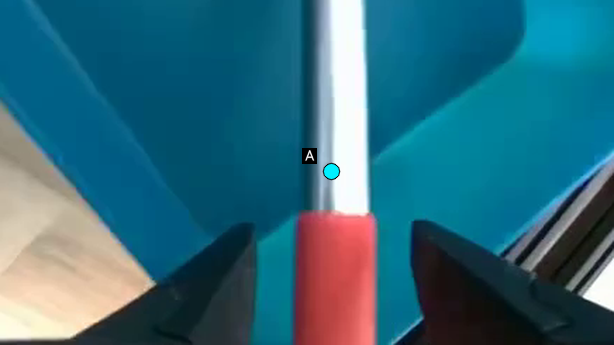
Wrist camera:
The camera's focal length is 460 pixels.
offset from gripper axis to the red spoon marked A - left: 0.1 inches and up: 0.8 inches
